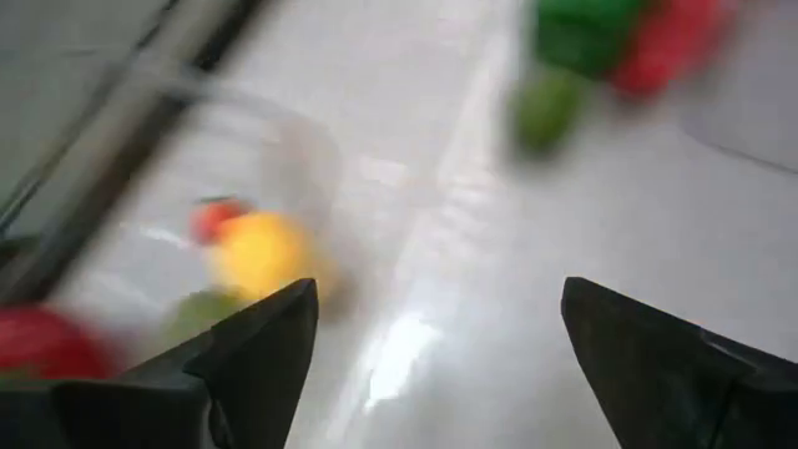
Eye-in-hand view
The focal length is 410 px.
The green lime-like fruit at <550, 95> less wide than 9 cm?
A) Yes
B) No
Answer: A)
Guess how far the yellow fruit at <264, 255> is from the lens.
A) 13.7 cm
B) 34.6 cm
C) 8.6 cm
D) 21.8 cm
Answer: D)
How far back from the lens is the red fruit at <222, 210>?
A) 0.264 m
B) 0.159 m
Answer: A)
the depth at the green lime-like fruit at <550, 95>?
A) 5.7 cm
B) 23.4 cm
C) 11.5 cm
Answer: B)
